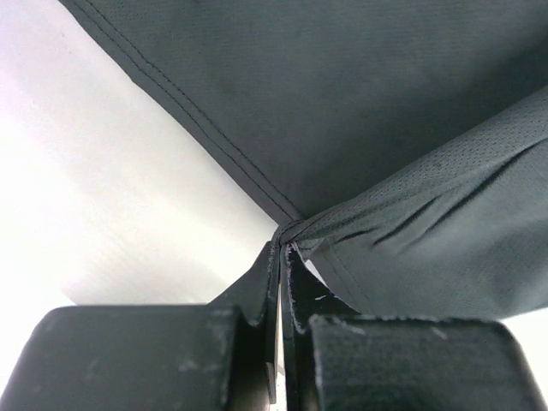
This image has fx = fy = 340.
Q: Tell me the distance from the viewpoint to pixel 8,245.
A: It's about 28.3 centimetres away.
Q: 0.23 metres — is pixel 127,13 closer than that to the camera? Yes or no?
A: yes
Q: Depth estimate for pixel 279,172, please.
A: It's 16.7 centimetres away.
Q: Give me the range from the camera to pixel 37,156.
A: Pixel 37,156 sits about 21.0 centimetres away.
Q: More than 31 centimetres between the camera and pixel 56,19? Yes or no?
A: no
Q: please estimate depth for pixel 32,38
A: 16.3 centimetres.
